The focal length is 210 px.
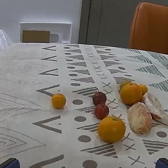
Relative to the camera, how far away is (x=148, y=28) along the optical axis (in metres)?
0.865

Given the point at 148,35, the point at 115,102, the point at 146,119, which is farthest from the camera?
the point at 148,35

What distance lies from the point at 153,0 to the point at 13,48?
1.570 m

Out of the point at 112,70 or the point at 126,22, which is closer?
the point at 112,70

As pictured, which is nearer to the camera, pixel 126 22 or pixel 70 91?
pixel 70 91

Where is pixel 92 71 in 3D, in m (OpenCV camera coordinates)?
(0.021, -0.029, 0.485)

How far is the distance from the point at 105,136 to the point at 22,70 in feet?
0.893

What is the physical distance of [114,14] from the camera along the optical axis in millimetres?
1784

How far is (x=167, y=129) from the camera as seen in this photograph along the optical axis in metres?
0.322

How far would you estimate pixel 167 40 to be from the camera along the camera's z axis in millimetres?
939

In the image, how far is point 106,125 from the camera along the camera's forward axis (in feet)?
0.912

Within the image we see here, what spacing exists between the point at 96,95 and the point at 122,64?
0.668 feet

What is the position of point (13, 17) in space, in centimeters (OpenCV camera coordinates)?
(-63.7, -62.1, 172.9)

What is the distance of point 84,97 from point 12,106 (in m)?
0.131

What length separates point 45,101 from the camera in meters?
0.355

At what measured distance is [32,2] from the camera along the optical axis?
1687 millimetres

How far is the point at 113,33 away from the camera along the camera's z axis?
6.111ft
